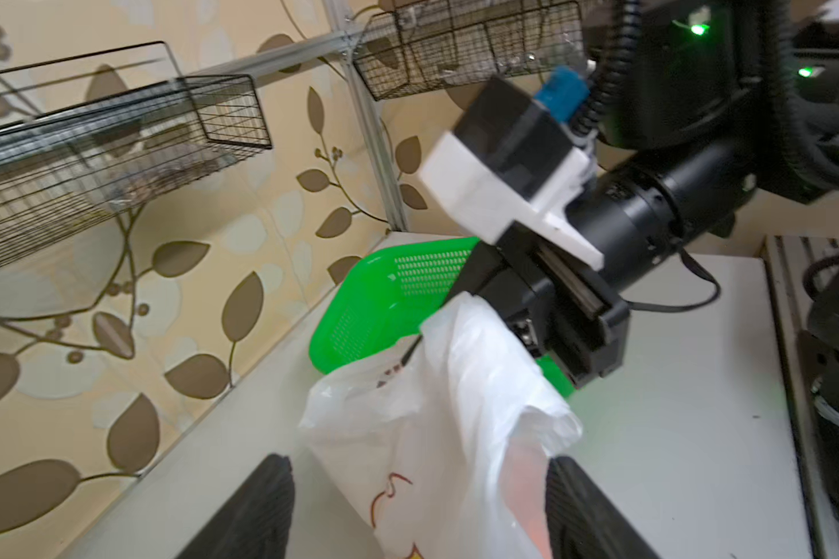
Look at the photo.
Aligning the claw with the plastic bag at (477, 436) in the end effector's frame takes 2.1 cm to the right and 3.2 cm down.
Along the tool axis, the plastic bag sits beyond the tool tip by 3.7 cm.
